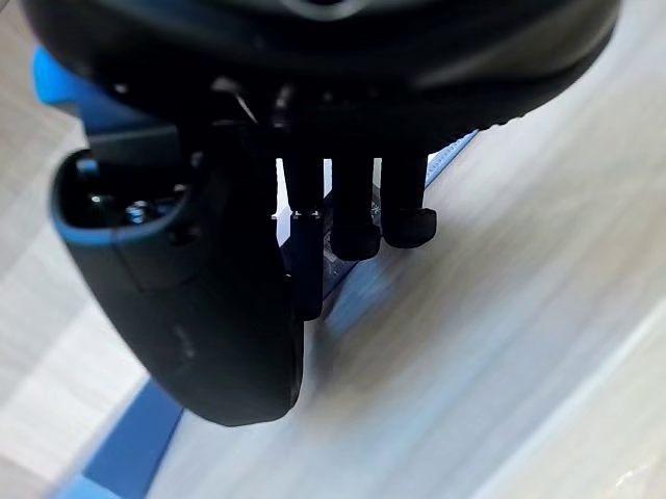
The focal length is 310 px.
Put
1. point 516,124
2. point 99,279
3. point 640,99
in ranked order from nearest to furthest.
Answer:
point 99,279 → point 640,99 → point 516,124

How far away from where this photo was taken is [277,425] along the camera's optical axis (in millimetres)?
108

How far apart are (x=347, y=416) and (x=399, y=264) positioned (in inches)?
2.55

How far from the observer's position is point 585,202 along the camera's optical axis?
8.1 cm

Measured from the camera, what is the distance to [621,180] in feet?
0.24

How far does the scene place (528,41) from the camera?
4.5 centimetres

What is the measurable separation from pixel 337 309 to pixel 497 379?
104 mm

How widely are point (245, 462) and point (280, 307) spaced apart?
3.12 inches

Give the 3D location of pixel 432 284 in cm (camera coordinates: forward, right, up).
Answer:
(9.7, 2.9, -1.0)

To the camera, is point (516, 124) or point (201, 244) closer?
point (201, 244)

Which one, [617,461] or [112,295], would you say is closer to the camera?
[617,461]

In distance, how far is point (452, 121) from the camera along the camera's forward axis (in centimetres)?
6.2

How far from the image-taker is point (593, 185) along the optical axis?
8.1 centimetres

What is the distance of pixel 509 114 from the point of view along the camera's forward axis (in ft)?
0.20

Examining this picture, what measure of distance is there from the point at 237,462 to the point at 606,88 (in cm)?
17.4

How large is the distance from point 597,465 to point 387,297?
0.322 ft

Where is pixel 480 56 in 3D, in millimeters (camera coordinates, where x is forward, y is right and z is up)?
(45, 20, 28)

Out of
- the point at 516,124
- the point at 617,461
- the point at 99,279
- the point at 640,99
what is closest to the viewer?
the point at 617,461

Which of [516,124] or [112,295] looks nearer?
[112,295]

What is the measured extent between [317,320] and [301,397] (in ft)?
0.11

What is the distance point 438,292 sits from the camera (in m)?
0.09

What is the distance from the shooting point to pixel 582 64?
5.6 cm

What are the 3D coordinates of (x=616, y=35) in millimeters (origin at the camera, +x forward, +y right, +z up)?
(114, 102, 79)
